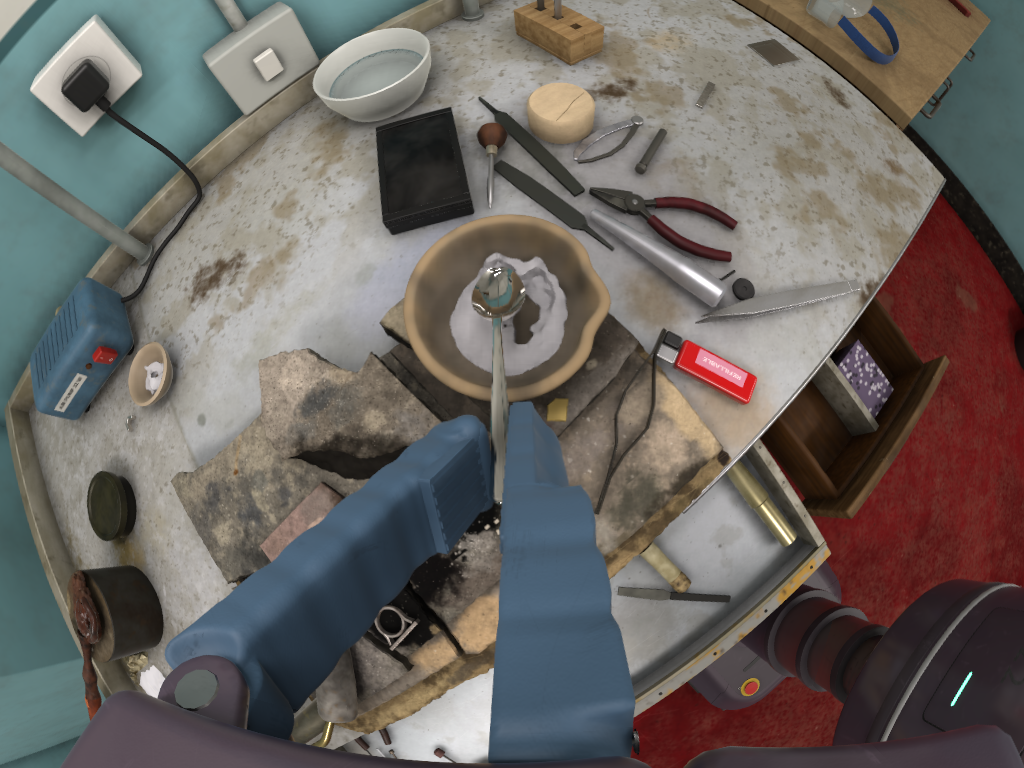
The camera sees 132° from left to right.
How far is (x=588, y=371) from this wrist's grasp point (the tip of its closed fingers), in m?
0.093

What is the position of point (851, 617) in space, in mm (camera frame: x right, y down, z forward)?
(502, 345, 459)

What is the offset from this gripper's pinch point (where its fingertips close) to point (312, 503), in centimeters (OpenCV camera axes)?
(-13.0, 5.3, 7.1)

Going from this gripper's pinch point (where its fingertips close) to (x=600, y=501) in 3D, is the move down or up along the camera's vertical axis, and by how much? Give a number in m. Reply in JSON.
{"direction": "down", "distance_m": 0.047}

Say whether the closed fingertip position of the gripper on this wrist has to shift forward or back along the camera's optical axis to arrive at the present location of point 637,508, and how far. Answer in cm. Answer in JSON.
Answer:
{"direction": "forward", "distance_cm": 7.3}

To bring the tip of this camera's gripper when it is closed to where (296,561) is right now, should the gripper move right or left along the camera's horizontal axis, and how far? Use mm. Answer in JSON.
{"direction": "left", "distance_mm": 55}

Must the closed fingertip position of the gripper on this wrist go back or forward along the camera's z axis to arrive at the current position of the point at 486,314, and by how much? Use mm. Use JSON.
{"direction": "forward", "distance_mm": 36}

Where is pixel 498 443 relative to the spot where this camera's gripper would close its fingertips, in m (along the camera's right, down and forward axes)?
(-0.006, -0.001, -0.015)

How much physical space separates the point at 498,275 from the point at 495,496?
0.438 ft

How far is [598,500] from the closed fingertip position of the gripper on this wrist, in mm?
103

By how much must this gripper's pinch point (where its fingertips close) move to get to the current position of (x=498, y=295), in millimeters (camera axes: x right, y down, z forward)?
(-8, -73, 49)

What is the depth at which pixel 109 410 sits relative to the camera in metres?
0.339

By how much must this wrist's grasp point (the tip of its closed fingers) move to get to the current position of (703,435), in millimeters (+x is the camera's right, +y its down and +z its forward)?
(124, 9, 79)

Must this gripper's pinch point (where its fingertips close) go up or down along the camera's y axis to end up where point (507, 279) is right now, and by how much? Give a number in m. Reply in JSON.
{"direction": "up", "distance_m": 0.083}

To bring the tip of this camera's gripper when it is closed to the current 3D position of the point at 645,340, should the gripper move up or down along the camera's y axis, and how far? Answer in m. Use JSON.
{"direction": "up", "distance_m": 0.056}

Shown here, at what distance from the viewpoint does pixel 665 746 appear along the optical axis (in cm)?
88.1

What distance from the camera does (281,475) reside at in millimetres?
275

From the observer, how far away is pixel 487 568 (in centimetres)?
25.3
